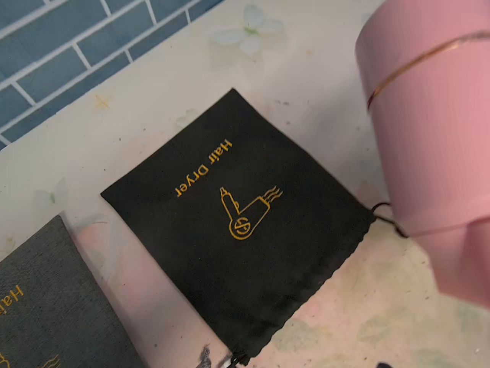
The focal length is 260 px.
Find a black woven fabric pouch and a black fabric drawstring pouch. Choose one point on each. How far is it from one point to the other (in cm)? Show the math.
Black woven fabric pouch: at (22, 361), depth ≈ 24.5 cm
Black fabric drawstring pouch: at (241, 216), depth ≈ 29.2 cm
Offset across the image ≈ 24.4 cm
Depth offset = 29.2 - 24.5 = 4.7 cm
Straight-line distance = √(offset across the image² + depth offset²) = √(24.4² + 4.7²) = 24.8 cm
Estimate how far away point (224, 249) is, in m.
0.28
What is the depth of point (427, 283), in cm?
26.7
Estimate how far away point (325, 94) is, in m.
0.37
